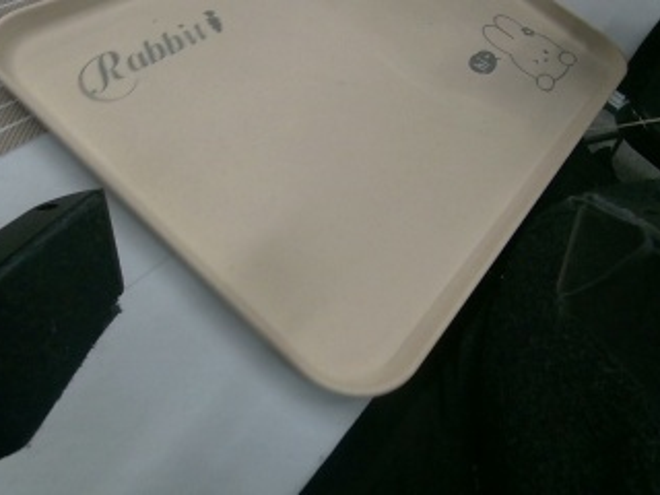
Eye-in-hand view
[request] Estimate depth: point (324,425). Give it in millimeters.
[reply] 181 mm.
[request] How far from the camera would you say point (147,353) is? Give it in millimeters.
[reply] 175 mm.
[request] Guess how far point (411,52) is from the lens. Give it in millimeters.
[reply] 312 mm.
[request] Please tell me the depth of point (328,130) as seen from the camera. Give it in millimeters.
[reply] 256 mm.
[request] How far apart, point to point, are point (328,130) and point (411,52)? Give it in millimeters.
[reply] 105 mm.
